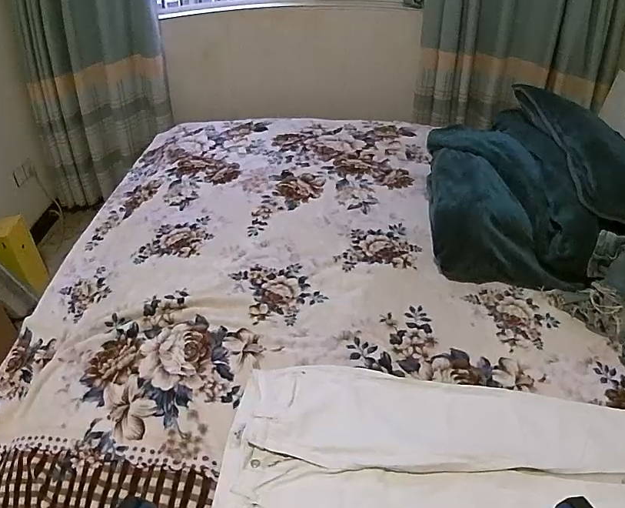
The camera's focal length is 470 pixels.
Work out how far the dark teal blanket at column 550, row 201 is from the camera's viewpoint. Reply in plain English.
It's 3.6 feet away.
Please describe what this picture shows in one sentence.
The picture shows a bed with a floral cover, on which a pair of white trousers is laid out in front and a dark teal blanket is heaped at the right, with striped curtains hanging behind it.
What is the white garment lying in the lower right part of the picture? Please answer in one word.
Trousers
